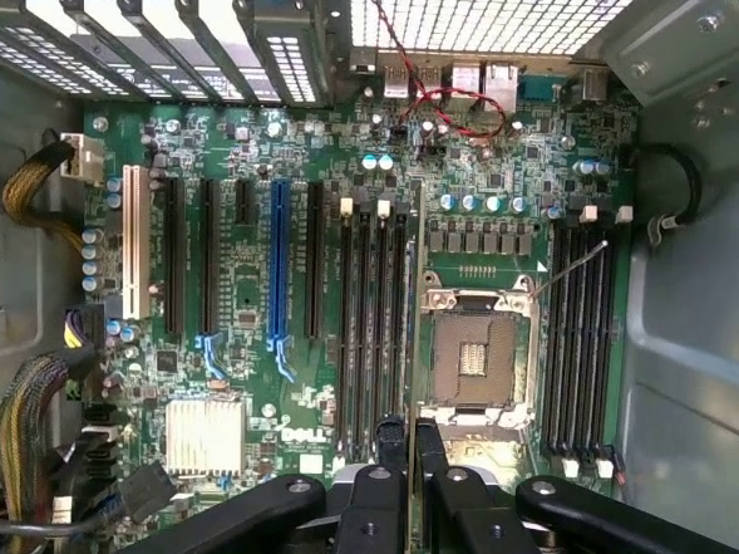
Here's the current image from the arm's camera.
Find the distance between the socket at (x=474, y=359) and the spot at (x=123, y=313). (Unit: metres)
0.205 m
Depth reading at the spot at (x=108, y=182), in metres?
0.279 m
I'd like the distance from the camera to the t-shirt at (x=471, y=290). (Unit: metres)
I can't spot any t-shirt.
